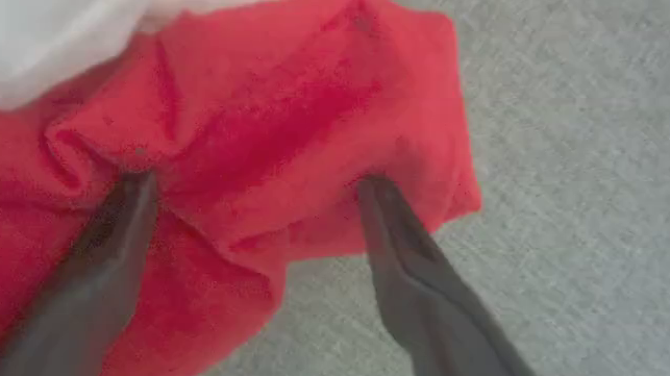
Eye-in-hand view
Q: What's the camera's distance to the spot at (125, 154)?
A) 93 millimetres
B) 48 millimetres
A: A
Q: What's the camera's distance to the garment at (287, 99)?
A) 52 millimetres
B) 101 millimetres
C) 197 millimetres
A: B
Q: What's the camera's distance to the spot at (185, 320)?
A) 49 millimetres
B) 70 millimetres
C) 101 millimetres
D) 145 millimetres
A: C
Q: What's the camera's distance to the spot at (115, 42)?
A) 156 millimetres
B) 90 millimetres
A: B
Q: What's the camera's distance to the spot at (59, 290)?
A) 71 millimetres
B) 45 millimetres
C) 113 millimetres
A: A
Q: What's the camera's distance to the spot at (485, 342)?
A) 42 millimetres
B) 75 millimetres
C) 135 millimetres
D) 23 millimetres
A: B
